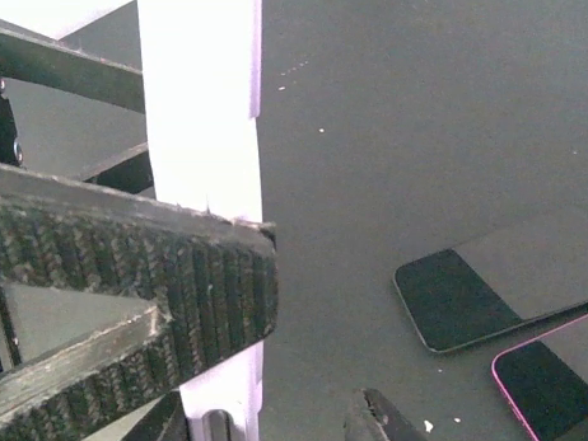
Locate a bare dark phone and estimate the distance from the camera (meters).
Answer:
[512,281], 0.346 meters

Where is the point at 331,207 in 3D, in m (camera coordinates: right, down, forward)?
(0.030, -0.010, 0.411)

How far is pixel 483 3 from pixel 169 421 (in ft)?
1.80

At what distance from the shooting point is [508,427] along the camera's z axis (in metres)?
0.30

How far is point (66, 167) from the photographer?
0.49 metres

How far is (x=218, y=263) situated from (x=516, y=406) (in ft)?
1.01

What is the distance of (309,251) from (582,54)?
0.30 meters

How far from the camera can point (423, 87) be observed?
1.536 feet

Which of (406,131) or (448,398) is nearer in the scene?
(448,398)

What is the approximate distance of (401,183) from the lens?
413 millimetres

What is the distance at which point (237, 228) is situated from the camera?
60mm

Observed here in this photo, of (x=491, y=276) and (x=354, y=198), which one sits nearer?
(x=491, y=276)

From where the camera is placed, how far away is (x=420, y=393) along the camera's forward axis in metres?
0.32

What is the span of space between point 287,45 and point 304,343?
0.33 meters

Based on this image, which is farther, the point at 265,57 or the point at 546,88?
the point at 265,57

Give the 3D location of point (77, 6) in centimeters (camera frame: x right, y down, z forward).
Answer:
(-29.3, -28.9, 66.2)

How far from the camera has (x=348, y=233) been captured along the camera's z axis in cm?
39.5

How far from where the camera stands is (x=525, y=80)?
0.45m
